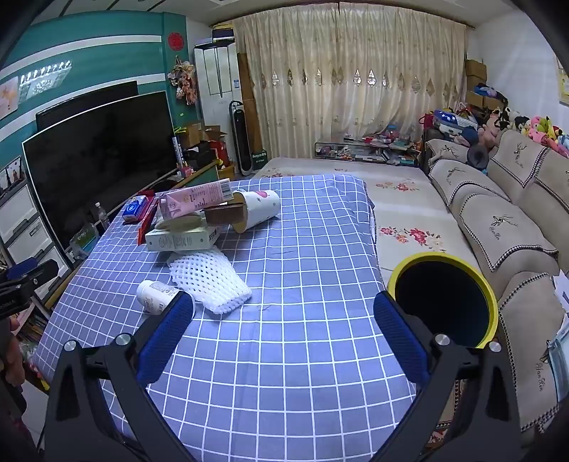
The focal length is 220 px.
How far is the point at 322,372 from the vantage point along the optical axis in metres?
0.191

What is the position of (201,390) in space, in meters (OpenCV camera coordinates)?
(-0.087, 0.167, 0.175)

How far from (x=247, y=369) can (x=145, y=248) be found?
12.97 inches

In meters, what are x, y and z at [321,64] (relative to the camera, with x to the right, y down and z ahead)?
(0.476, -2.088, 2.089)

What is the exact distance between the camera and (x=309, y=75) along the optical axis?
2.217 meters

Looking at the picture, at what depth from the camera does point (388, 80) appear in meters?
1.956

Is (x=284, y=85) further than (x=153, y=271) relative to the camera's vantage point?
Yes

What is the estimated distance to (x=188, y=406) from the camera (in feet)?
0.522

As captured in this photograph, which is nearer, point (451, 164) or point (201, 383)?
point (201, 383)

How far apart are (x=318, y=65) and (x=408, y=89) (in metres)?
1.162

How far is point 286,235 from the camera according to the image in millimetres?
385

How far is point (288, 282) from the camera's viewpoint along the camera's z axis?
0.975 feet

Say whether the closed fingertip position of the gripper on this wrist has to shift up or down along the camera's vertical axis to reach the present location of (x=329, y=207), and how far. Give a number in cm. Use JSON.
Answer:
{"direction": "up", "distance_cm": 8.8}

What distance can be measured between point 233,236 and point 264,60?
2.875 m

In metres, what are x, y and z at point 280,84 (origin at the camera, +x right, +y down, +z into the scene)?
(-0.026, -1.905, 2.355)

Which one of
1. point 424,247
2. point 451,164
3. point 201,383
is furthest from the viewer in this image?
point 451,164

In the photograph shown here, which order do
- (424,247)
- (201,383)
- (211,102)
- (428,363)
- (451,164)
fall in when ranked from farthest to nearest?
(211,102) → (451,164) → (424,247) → (201,383) → (428,363)

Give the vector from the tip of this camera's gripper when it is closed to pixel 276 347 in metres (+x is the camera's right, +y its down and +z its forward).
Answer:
(-0.008, 0.091, 0.090)

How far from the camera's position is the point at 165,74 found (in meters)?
1.688

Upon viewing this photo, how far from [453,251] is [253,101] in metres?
2.805

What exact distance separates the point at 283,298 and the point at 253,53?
3099 millimetres

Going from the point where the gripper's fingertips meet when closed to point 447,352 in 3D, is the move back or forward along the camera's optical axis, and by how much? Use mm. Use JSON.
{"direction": "back", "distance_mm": 81}

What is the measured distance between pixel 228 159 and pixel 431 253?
247.7 centimetres

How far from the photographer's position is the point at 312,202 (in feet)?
1.539

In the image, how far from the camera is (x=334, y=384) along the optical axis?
0.177 meters

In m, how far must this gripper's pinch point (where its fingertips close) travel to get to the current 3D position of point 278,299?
0.154
